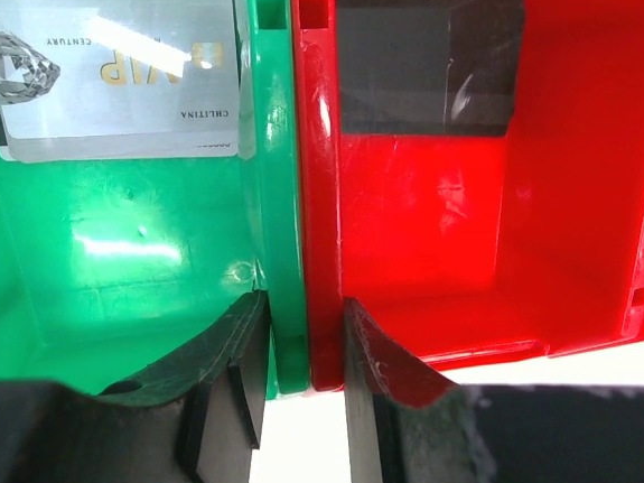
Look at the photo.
> Which is at a greater distance from the camera, point (x=3, y=21) or point (x=488, y=294)?
point (x=488, y=294)
> In terms of distance to the camera, which is greater: point (x=542, y=275) or point (x=318, y=287)?
point (x=542, y=275)
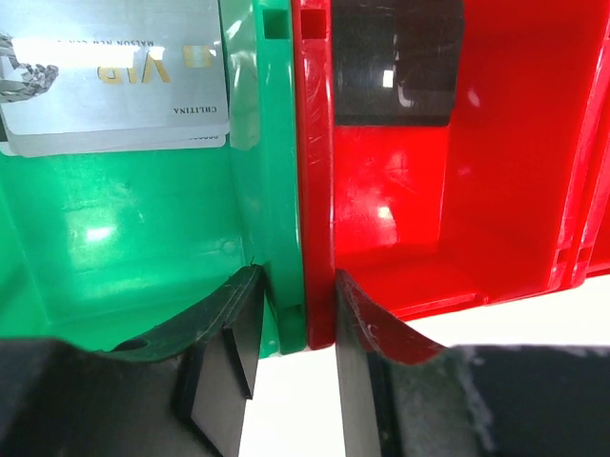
> Which is at a greater distance from the camera, point (x=139, y=209) or point (x=52, y=99)?
point (x=139, y=209)
> In terms of distance to the camera, which is greater: point (x=508, y=89) or point (x=571, y=34)?
point (x=508, y=89)
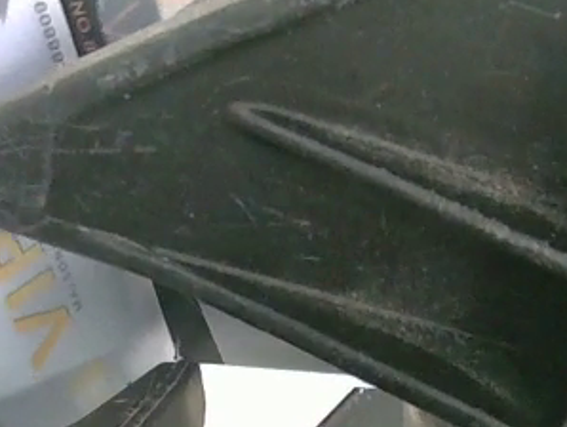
> Which is at a greater distance from the camera, point (x=181, y=325) or point (x=411, y=143)?
point (x=181, y=325)
